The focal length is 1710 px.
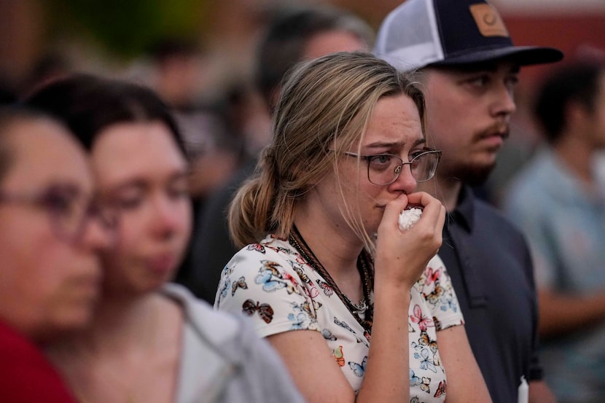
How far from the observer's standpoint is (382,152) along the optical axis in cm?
441

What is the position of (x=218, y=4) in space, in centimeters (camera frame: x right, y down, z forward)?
(-212, -497, 4294)

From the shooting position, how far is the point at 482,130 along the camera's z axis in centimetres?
616

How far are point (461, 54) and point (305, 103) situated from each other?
169 cm

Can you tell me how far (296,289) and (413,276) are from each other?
292 mm

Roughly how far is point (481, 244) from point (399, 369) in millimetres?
2112

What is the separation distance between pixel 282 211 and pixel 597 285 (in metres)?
4.63

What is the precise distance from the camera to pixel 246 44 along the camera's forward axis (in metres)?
47.1

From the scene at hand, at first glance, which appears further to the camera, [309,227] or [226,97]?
[226,97]

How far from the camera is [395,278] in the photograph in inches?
164

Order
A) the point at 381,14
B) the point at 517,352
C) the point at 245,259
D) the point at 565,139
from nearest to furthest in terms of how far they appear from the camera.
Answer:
the point at 245,259
the point at 517,352
the point at 565,139
the point at 381,14

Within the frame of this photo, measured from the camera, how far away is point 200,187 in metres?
12.0

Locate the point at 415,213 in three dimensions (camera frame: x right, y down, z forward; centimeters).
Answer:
(29, 3, 442)

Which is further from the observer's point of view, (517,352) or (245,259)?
(517,352)

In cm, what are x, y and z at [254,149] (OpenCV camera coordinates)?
(-39, -43, 1396)

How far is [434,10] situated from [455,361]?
7.03ft

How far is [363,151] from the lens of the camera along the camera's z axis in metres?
4.40

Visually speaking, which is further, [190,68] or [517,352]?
[190,68]

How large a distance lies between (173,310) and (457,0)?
3.29 m

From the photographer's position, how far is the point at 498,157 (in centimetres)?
1366

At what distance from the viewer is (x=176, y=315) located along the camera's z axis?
11.0ft

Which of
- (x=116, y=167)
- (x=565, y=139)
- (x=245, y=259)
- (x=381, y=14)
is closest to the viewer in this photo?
(x=116, y=167)

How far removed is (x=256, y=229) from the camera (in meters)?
4.82
